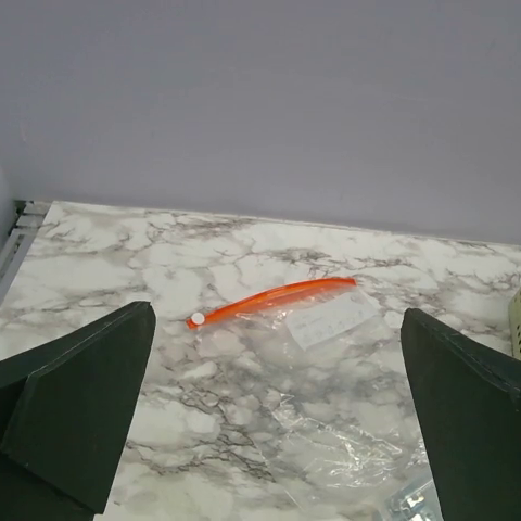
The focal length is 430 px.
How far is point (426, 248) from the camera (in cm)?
75.6
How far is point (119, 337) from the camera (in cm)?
12.0
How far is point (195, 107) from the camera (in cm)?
59.0
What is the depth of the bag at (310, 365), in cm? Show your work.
Physical span ≈ 27.8 cm
Edges: (270, 291), (383, 499)
Span in pixels = sqrt((383 - 270)^2 + (499 - 291)^2) = 237 px
Distance = focal length * physical span / span in pixels = 430 * 27.8 / 237 = 50.4 cm
